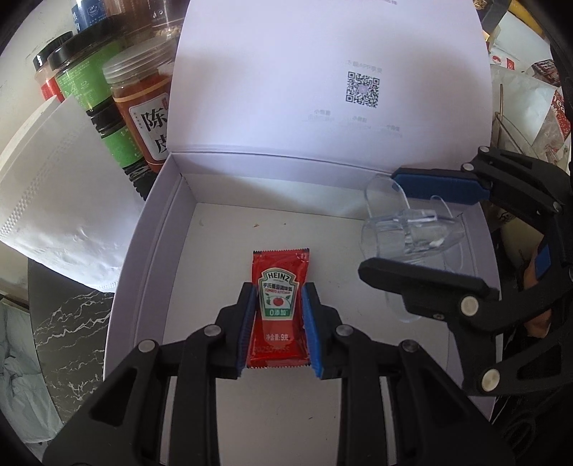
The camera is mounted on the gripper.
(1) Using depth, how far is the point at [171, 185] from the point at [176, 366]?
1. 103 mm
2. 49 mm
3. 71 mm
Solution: 1. 103 mm
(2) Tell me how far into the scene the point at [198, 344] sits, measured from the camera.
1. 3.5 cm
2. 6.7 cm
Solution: 2. 6.7 cm
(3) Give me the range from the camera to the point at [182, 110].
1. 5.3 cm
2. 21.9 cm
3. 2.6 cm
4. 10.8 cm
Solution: 4. 10.8 cm
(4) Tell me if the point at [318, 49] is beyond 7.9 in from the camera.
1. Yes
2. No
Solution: 2. No
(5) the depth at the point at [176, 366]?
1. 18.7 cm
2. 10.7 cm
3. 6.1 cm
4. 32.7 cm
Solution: 3. 6.1 cm
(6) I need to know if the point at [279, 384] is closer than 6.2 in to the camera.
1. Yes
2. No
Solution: 1. Yes
